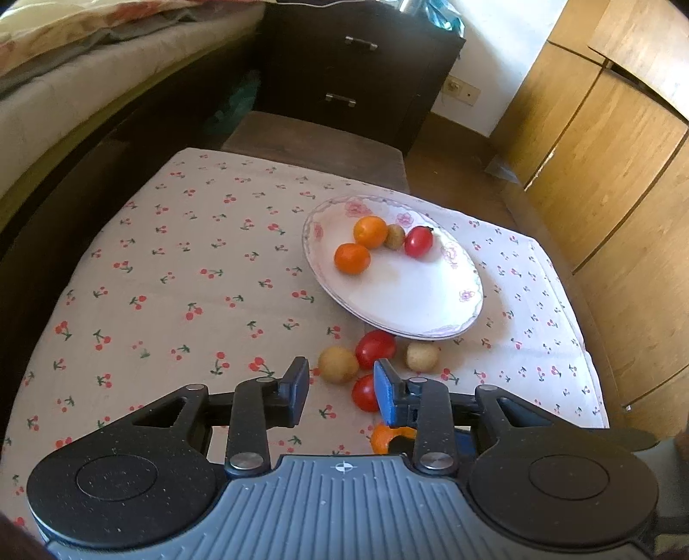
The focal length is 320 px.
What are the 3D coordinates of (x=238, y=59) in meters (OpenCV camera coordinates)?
(-0.253, -0.560, 0.599)

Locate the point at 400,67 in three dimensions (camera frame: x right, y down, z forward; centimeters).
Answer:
(16.8, -66.6, 77.7)

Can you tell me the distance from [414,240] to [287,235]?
134 millimetres

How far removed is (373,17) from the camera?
0.650 metres

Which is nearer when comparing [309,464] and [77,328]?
[309,464]

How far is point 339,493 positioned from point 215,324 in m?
0.207

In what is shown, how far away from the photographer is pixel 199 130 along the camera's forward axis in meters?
0.537

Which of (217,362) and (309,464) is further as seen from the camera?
(217,362)

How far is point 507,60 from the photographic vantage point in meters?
0.987

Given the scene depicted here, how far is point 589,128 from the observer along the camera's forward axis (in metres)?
0.710

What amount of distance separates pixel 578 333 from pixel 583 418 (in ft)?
0.446

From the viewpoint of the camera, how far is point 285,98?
0.856 meters

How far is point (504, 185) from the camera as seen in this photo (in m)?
1.179

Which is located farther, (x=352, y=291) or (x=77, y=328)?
(x=352, y=291)

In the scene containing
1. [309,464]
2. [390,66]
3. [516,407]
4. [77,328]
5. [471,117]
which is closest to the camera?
[309,464]

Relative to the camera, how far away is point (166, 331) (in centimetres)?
21.5

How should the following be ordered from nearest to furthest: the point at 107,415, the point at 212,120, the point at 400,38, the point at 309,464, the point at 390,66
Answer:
the point at 309,464, the point at 107,415, the point at 212,120, the point at 400,38, the point at 390,66

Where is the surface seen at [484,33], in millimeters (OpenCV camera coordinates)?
(584, -1070, 913)

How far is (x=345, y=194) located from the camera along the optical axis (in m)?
0.395

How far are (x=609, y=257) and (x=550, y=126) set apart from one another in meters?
0.573

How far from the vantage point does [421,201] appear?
0.440 m

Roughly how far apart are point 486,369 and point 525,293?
16.3 cm
